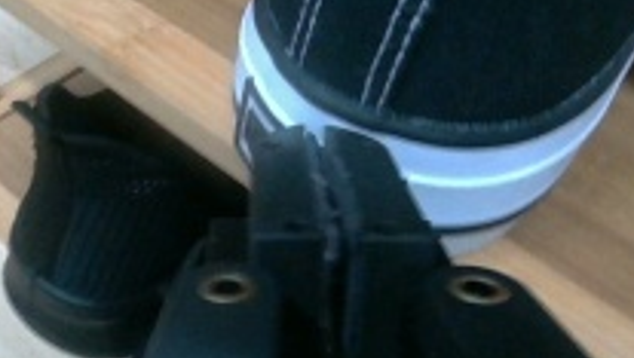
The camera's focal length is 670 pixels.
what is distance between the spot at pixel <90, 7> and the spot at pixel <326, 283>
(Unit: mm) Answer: 111
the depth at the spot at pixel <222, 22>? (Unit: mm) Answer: 169
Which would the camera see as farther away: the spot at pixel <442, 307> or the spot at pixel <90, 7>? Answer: spot at pixel <90, 7>
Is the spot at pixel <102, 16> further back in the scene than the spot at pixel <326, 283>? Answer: yes
